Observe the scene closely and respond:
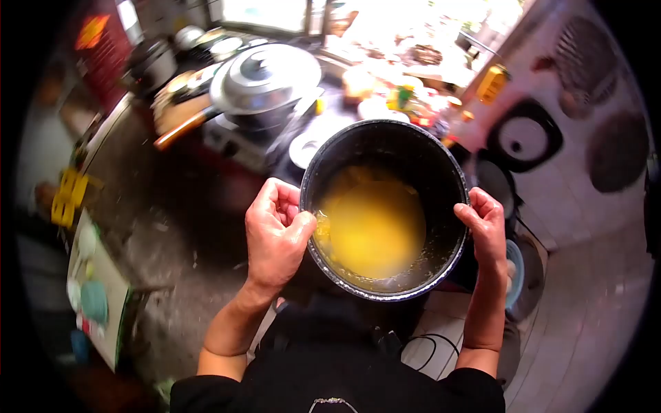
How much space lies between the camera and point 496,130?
1.774 feet

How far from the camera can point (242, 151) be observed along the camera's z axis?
0.592m

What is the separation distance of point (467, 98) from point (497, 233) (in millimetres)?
605

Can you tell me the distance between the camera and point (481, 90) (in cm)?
49.9

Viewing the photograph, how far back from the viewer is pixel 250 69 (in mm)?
502

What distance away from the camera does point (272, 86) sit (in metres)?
0.531

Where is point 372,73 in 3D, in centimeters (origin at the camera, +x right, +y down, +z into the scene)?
(12.8, -49.3, 67.3)

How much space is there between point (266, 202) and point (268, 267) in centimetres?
6.4

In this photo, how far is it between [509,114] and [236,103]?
0.869 metres

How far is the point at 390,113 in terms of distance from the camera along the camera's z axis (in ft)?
2.248

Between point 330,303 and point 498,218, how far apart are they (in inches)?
32.53

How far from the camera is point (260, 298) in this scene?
0.197 metres

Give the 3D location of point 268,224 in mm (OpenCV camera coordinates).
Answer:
(-68, 19, 198)

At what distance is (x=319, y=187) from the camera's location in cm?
36.3

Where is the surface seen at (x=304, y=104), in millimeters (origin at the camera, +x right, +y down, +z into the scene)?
(-114, -335, 639)

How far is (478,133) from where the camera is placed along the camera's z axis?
1.933 feet
